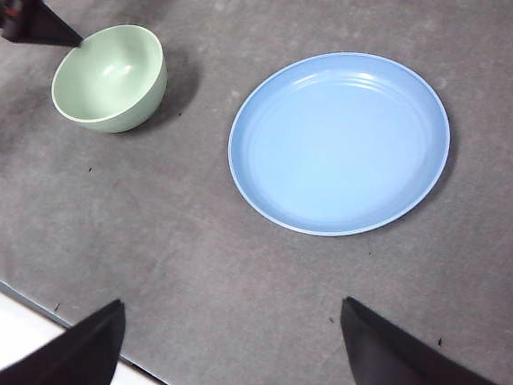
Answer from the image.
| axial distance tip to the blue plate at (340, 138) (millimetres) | 296 |
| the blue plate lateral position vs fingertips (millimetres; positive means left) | -106 |
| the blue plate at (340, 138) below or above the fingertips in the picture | above |
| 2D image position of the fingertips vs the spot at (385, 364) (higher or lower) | higher |
